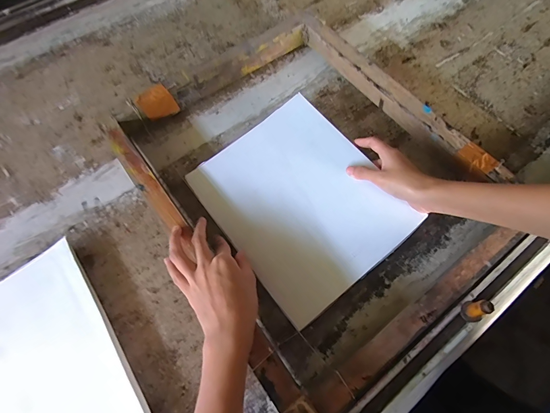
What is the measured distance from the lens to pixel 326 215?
16.56 inches

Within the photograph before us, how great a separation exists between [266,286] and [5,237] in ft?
1.236

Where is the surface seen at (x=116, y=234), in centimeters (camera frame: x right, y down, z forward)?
(-21.6, 3.9, 47.2)

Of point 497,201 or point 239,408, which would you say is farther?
point 497,201

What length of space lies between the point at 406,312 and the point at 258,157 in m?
0.283

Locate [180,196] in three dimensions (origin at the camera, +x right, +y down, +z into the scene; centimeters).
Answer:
(-13.6, -1.5, 49.0)

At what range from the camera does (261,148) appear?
476 mm

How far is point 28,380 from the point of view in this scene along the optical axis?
0.389m

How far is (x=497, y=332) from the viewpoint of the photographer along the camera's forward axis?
1098 millimetres

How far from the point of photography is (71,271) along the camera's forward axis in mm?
433

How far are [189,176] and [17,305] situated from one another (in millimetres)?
258

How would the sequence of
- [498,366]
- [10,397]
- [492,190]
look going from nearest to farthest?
[492,190]
[10,397]
[498,366]

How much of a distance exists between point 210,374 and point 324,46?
51.4 centimetres

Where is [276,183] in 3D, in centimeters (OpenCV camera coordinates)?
(0.5, -3.2, 45.2)

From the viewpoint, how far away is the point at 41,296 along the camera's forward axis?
16.99 inches

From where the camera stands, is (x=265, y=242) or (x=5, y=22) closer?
(x=265, y=242)

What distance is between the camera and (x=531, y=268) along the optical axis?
1.167 feet

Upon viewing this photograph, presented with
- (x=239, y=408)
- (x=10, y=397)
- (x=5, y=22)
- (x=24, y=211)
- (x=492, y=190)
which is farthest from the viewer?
(x=5, y=22)

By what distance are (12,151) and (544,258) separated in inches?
30.36

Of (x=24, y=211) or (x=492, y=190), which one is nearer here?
(x=492, y=190)

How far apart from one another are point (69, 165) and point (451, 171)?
0.579 meters

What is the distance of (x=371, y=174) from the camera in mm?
405

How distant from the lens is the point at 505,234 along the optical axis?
36.2 cm
